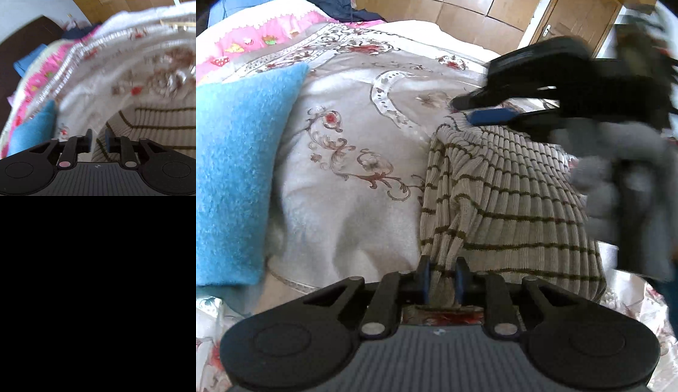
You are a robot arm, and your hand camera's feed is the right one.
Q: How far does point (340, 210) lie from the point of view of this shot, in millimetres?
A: Around 178 millimetres.
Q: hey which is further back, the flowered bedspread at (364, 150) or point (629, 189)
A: Farther: the flowered bedspread at (364, 150)
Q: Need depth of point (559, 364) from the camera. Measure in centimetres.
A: The depth is 3.8 centimetres.
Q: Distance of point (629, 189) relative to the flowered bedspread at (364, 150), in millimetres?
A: Approximately 238 millimetres.
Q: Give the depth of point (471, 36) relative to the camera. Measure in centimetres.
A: Close to 176.7 centimetres.
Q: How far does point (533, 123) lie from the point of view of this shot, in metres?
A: 0.186 metres from the camera.
